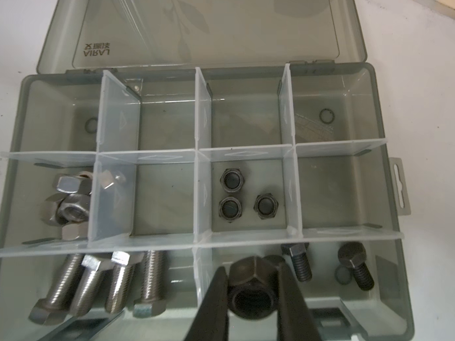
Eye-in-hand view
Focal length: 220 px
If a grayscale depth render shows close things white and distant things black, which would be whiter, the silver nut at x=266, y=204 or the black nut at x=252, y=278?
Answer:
the black nut
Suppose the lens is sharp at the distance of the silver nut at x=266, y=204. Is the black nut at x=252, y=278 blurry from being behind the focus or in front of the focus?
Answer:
in front of the focus
